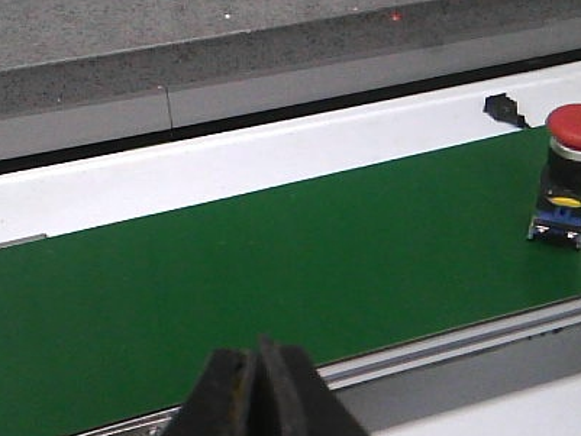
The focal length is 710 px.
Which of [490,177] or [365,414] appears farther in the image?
[490,177]

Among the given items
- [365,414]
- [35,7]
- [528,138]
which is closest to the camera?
[365,414]

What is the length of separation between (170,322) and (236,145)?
276 millimetres

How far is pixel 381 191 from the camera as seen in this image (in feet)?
1.522

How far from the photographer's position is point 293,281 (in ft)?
1.331

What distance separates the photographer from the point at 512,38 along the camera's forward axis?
691mm

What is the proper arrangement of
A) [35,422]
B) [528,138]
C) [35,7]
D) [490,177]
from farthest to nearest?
1. [35,7]
2. [528,138]
3. [490,177]
4. [35,422]

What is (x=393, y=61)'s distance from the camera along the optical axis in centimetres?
66.3

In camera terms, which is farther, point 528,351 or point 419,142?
point 419,142

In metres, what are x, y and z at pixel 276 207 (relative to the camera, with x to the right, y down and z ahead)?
(-0.009, -0.007, 0.457)

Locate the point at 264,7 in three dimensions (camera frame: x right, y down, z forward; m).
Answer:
(-0.023, -0.181, 0.616)

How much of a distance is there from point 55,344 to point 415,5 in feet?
1.373

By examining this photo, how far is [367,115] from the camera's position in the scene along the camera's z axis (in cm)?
66.0

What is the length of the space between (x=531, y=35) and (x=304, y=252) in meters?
0.399

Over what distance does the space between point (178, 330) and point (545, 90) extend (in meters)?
0.460

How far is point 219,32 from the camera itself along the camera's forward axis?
58.7cm

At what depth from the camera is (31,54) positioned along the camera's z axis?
0.568 metres

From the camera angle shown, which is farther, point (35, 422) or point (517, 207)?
point (517, 207)

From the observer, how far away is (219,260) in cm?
42.2

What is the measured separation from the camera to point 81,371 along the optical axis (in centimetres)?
36.0

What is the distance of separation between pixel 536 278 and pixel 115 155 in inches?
14.89

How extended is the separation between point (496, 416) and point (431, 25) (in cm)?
36.2

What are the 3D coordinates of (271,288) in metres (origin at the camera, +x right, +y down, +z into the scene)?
(-0.011, 0.040, 0.401)
